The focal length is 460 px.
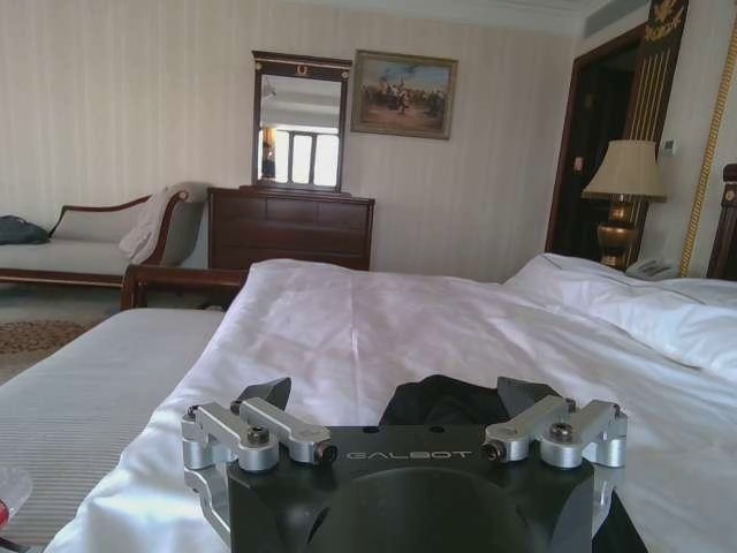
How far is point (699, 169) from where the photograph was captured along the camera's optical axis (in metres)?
2.304

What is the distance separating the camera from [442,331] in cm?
108.9

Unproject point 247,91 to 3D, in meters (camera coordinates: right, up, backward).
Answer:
(-0.940, 1.461, -3.429)

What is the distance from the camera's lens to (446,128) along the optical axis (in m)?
3.624

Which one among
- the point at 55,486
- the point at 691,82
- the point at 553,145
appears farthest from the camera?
the point at 553,145

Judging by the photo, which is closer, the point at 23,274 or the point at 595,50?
the point at 23,274

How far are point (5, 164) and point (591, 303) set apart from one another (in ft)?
13.368

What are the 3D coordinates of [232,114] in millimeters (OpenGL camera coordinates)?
(-1061, 1294, -3453)

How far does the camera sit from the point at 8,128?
3330 mm

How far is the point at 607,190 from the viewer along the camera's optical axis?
2.484 m

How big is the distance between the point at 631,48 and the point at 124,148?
3.652 meters

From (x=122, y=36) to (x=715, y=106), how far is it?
12.427ft

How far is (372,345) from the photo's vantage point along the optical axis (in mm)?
935

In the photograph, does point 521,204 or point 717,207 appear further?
point 521,204

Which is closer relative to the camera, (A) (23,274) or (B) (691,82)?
(B) (691,82)

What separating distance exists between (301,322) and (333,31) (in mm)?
3070

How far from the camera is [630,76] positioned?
3244 millimetres

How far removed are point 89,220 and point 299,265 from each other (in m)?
2.553

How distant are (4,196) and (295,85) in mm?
2370

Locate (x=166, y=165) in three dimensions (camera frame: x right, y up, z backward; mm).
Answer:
(-1577, 915, -3482)

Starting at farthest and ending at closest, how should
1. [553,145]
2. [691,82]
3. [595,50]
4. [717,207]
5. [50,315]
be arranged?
[553,145] > [595,50] > [50,315] > [691,82] > [717,207]

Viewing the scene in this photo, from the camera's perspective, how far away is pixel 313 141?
3.518 metres

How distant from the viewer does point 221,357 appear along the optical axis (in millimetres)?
820
